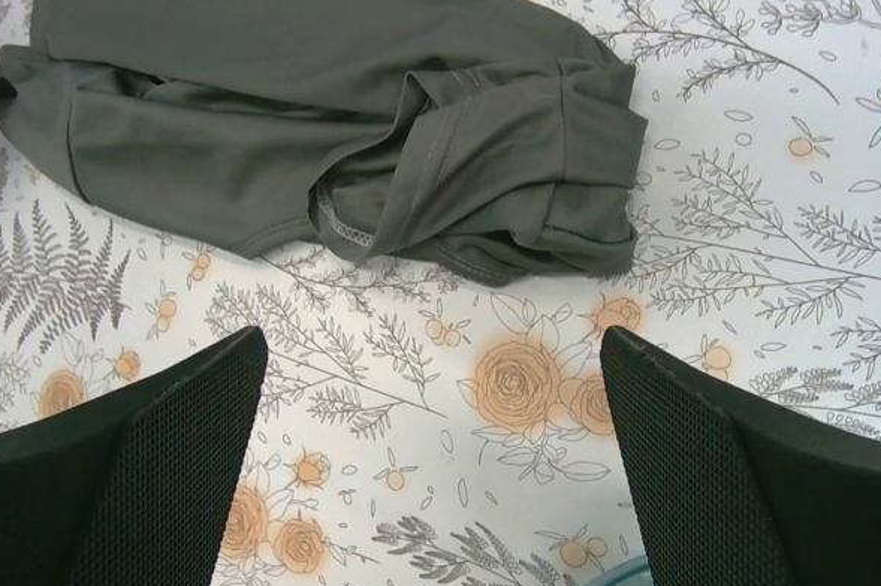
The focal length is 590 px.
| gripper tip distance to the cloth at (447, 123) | 5.2 inches |
